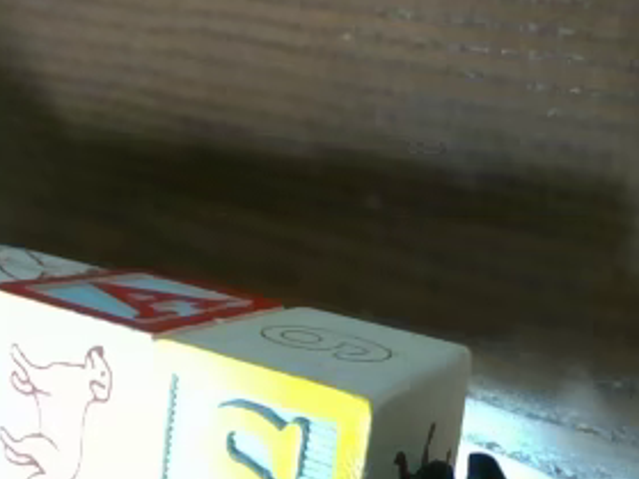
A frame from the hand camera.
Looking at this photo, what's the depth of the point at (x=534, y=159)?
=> 5.0 inches
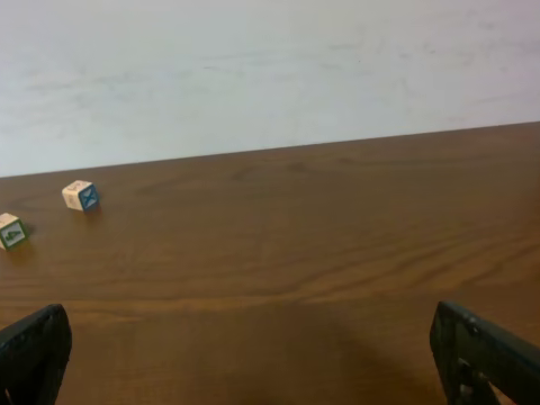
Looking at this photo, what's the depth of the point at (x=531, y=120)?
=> 25.8 inches
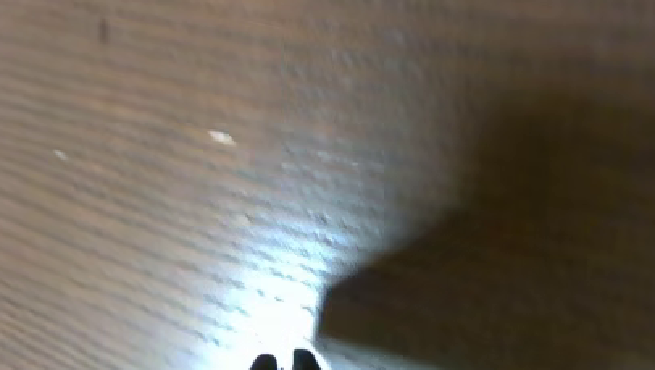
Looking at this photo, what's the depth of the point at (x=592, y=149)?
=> 3.6 inches
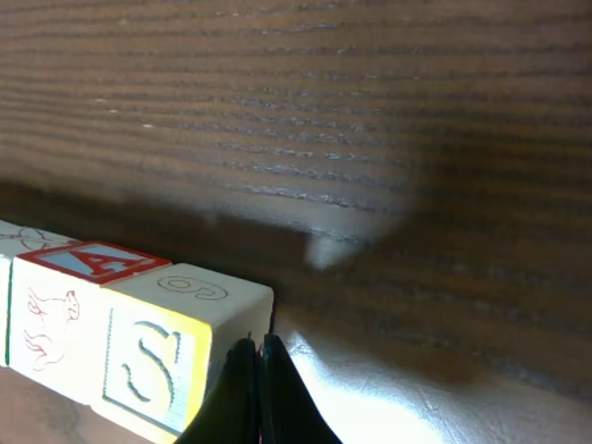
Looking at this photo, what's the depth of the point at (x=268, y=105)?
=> 4.3 inches
